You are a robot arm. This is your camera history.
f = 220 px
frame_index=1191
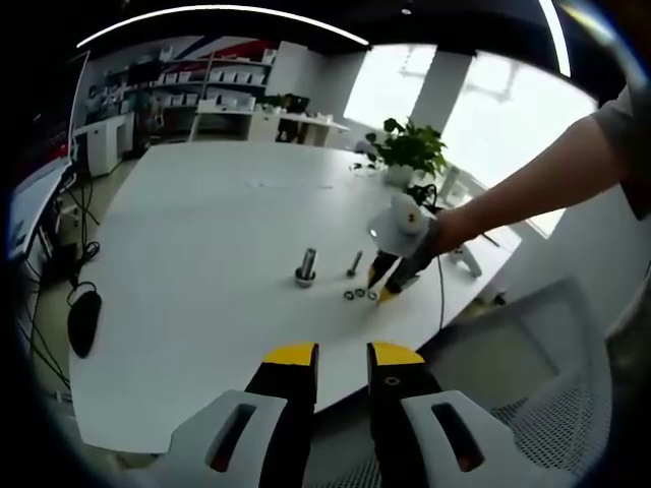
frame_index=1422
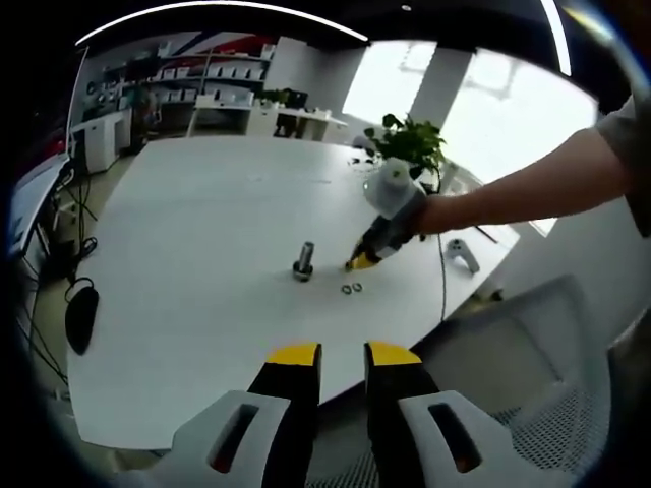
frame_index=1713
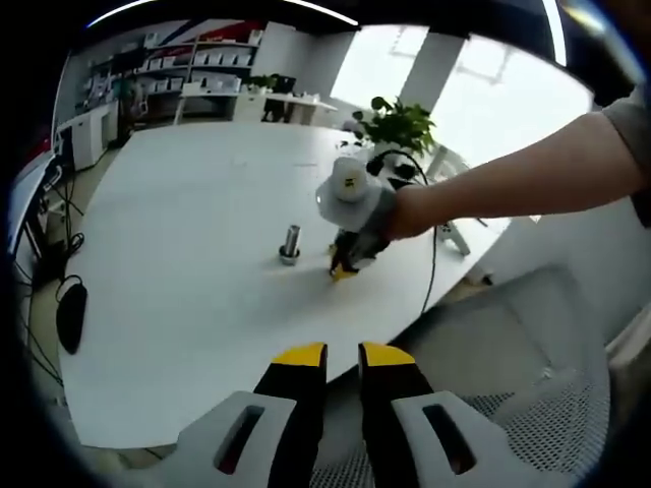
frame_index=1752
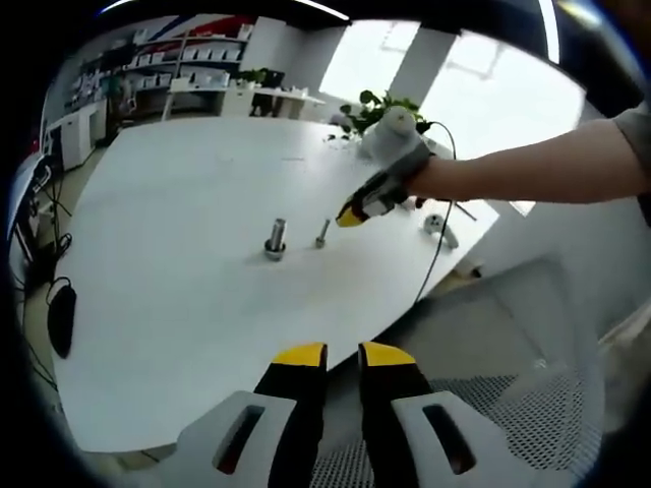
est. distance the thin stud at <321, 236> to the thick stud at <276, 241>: 10 centimetres
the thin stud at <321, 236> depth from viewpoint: 40 centimetres
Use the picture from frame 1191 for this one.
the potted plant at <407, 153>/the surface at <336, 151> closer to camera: the potted plant at <407, 153>
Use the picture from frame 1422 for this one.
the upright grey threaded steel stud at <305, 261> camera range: 34 centimetres
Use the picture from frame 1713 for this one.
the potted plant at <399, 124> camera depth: 87 centimetres
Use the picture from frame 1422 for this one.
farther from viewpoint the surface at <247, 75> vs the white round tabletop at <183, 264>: the surface at <247, 75>
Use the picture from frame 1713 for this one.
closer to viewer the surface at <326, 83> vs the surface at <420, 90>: the surface at <420, 90>
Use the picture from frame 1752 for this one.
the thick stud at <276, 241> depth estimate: 32 centimetres
